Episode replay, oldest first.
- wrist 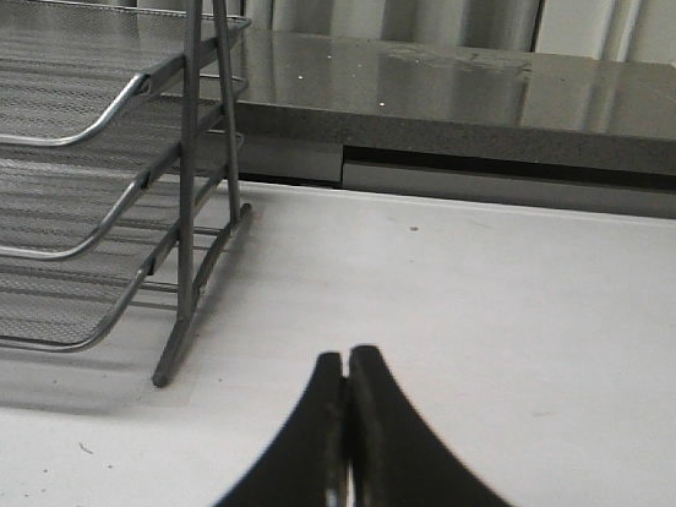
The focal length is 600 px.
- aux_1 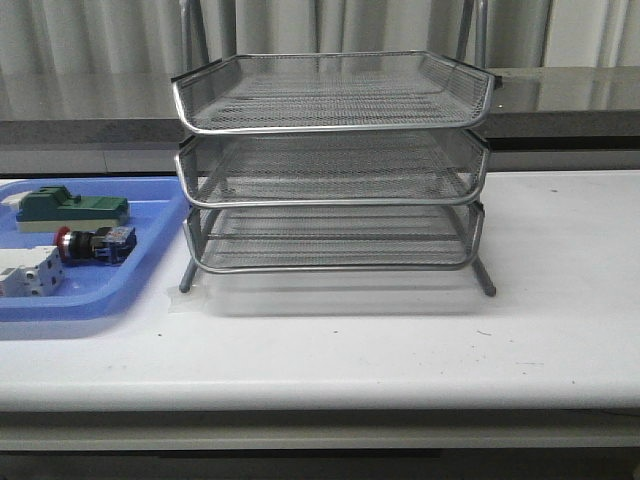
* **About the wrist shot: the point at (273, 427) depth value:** 0.366m.
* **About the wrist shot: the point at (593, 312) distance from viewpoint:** 0.508m.
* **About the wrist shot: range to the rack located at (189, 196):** 0.408m.
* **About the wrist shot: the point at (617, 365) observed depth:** 0.447m.
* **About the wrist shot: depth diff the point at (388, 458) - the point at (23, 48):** -0.455m.
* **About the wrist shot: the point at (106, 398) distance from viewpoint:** 0.376m.
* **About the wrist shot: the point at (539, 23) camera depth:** 1.212m.
